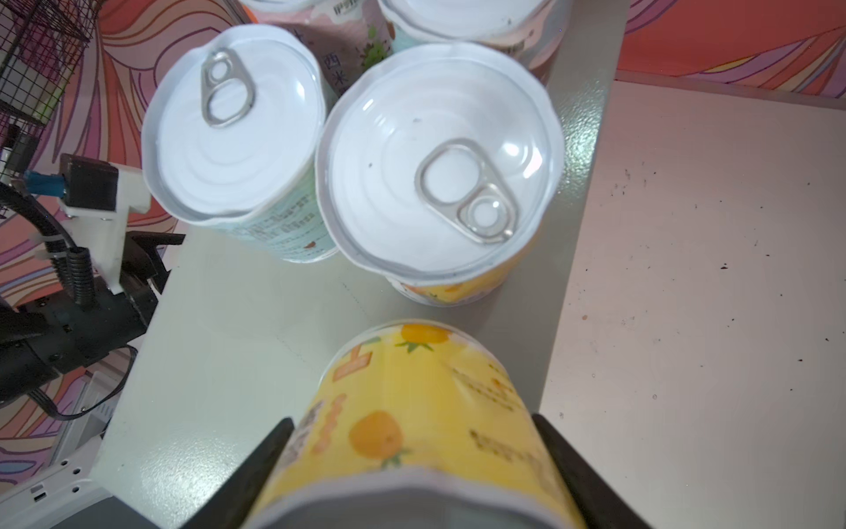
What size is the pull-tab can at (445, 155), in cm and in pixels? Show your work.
Physical span ≈ 7.3 cm
Endpoints: (373, 271), (507, 56)
Span in the image = √((507 − 373)² + (271 − 56)²) = 253 px
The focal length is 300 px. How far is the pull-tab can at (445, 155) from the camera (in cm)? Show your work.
Distance = focal length × physical span ÷ span in the image = 300 × 7.3 ÷ 253 = 8.7 cm
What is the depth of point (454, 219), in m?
0.085
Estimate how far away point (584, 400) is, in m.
0.421
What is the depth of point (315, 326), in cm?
15.1
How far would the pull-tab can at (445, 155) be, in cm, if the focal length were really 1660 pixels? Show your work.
Distance = focal length × physical span ÷ span in the image = 1660 × 7.3 ÷ 253 = 47.9 cm
